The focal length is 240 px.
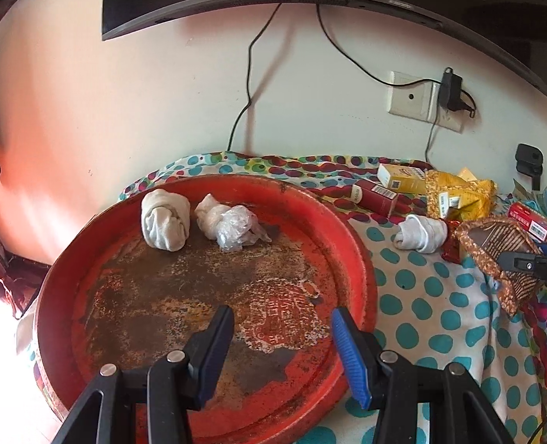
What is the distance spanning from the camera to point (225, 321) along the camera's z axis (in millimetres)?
96

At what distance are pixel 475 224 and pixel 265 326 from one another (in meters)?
0.240

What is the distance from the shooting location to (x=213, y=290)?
210mm

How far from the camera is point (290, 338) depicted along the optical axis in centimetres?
16.9

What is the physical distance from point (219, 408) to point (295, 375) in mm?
59

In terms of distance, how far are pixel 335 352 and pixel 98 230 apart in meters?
0.302

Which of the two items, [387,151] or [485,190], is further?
[387,151]

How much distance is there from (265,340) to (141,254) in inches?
6.99

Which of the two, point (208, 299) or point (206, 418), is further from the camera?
point (208, 299)

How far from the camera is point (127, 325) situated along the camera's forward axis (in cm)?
17.3

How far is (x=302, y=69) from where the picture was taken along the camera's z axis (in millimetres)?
365

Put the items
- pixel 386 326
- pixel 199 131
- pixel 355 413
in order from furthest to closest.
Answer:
pixel 199 131, pixel 386 326, pixel 355 413

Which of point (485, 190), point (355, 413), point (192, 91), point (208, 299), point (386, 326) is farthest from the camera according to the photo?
point (192, 91)

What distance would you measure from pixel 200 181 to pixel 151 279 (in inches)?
6.13

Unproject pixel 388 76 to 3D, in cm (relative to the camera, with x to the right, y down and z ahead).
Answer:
(20.2, -27.3, 34.2)

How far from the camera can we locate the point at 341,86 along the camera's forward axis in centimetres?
37.4

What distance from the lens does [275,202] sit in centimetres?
30.5

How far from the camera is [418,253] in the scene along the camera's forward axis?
0.241 m

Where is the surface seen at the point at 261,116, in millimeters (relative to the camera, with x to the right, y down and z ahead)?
(-25, -203, 428)

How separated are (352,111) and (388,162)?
4.98 inches

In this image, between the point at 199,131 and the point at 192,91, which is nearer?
the point at 192,91

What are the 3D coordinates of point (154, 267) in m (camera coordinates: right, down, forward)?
(-0.129, 0.046, 0.232)

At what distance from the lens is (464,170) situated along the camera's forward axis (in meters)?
0.308
